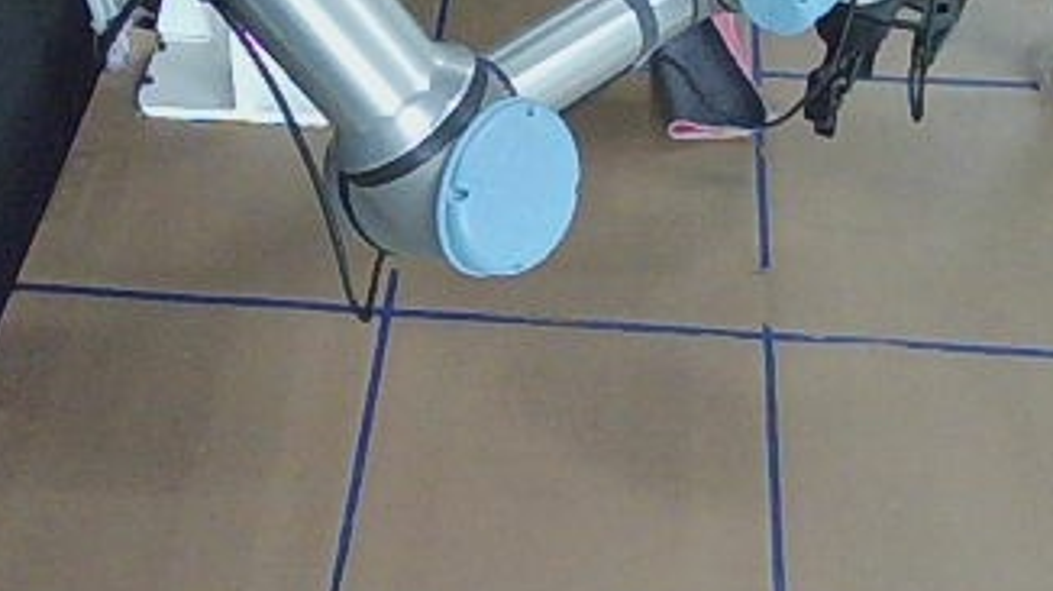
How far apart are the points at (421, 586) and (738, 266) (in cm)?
49.4
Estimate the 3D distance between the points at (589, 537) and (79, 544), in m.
0.471
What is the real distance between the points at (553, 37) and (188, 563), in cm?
57.2
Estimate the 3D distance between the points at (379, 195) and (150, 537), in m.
0.505
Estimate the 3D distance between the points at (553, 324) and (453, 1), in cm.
53.6
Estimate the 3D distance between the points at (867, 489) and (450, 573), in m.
0.403
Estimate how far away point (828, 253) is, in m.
1.302
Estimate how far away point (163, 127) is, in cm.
140.4
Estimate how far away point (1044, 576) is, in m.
1.083
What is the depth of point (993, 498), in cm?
112.8
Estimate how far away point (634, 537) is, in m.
1.106
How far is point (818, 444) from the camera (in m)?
1.160
